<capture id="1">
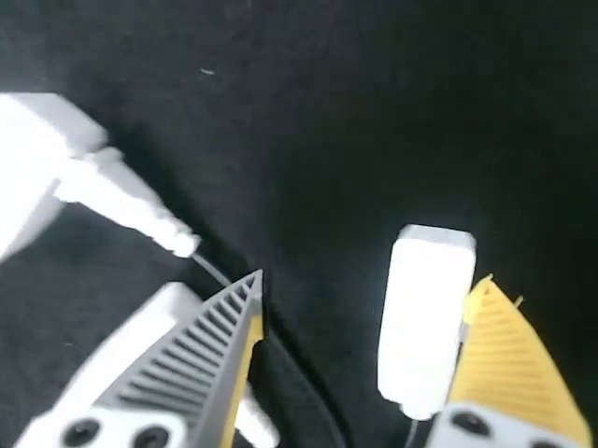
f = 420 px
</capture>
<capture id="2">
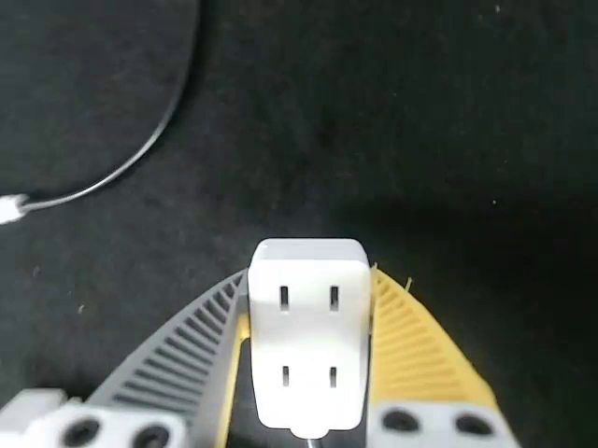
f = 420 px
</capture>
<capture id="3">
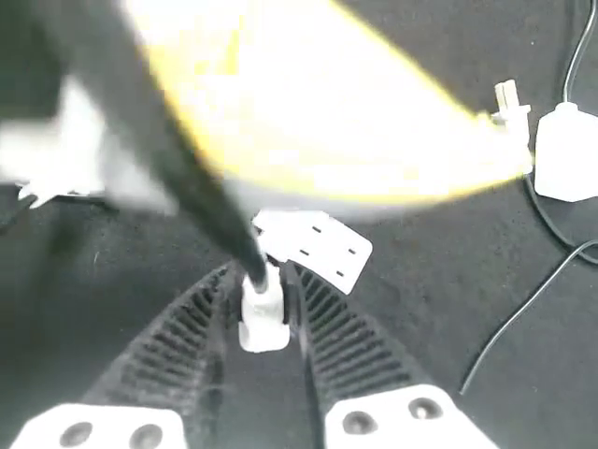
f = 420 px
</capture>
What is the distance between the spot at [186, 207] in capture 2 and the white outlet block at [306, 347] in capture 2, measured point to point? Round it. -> Around 0.07 m.
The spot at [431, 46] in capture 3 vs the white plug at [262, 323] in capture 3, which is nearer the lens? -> The white plug at [262, 323] in capture 3, it seems.
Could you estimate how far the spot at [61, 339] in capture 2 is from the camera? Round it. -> Depth: 0.17 m.
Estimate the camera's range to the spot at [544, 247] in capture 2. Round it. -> 0.13 m.
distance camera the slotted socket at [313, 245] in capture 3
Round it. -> Estimated at 0.21 m.
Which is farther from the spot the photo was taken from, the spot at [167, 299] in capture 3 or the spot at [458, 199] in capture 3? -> The spot at [458, 199] in capture 3, it's more distant.
